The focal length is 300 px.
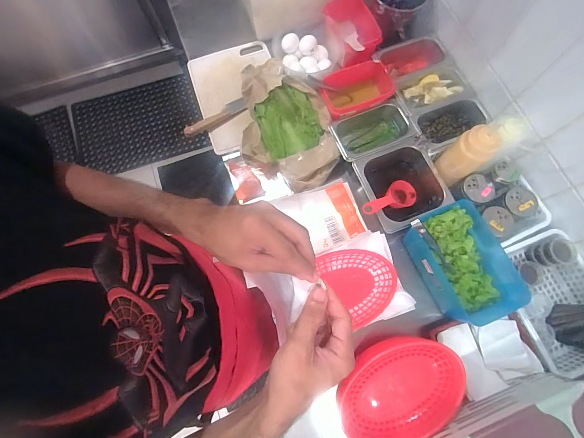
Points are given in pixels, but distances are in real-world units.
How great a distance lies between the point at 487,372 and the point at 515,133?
446 millimetres

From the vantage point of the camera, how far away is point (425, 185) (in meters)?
0.785

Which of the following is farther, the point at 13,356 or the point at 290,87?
the point at 290,87

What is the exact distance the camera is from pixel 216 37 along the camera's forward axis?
0.822m

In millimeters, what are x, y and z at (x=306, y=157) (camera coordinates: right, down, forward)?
(31, -134, 660)

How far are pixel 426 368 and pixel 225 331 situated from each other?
0.355 metres

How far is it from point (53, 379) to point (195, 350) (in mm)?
177

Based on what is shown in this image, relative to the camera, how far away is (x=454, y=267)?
24.37 inches

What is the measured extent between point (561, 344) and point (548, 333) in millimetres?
26

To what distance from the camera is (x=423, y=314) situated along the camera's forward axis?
70.3 centimetres

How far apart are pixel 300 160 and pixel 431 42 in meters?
0.466

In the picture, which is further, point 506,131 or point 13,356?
point 506,131

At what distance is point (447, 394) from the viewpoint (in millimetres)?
506

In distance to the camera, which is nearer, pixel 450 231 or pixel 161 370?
pixel 161 370

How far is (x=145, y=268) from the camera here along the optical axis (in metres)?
0.335

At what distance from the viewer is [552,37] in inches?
20.52

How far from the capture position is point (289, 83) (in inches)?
27.60

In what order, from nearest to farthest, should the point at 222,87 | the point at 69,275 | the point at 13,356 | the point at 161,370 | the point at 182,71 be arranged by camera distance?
1. the point at 13,356
2. the point at 69,275
3. the point at 161,370
4. the point at 222,87
5. the point at 182,71

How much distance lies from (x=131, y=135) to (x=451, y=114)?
165.4 centimetres

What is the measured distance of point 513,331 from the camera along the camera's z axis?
0.576 metres

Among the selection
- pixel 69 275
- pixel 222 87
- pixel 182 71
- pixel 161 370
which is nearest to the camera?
pixel 69 275

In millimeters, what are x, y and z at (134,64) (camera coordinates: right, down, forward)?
(-864, -847, 1646)

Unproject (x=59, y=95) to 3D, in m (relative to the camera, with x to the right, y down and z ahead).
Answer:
(-1.301, -0.692, 1.684)
